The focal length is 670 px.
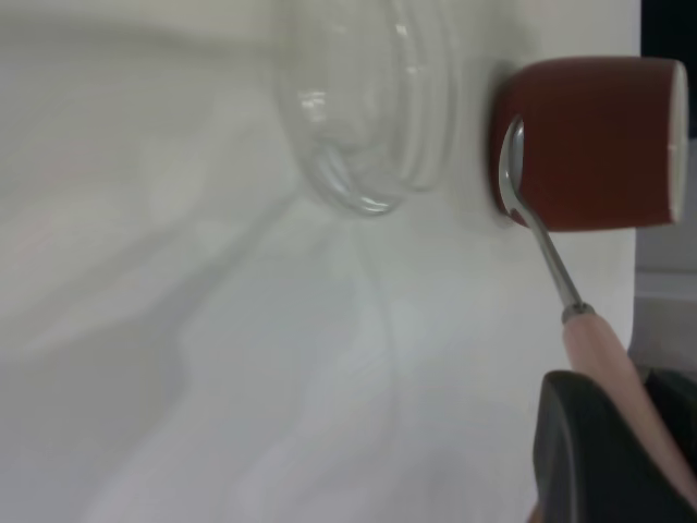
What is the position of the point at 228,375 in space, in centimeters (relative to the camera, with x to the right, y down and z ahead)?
(-3.6, 3.0, 18.9)

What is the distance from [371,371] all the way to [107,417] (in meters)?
0.126

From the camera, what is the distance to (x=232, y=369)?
191 mm

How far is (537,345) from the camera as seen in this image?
46.8 centimetres

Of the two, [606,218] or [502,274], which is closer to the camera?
[606,218]

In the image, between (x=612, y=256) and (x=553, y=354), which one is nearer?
(x=553, y=354)

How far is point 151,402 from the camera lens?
6.51 inches

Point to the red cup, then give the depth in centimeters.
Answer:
(588, 143), 32.3 centimeters

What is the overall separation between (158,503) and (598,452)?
0.377 ft

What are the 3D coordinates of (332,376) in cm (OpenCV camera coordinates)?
(-0.8, 3.8, 23.8)

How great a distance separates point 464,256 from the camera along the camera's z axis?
342mm

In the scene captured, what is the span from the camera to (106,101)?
151mm

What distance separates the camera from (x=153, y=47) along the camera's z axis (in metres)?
0.162

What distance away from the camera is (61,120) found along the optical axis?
14.1cm

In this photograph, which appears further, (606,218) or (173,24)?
(606,218)

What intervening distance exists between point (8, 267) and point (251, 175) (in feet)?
0.255

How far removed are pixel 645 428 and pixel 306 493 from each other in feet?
0.475

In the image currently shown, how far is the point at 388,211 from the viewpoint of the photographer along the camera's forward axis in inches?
10.56
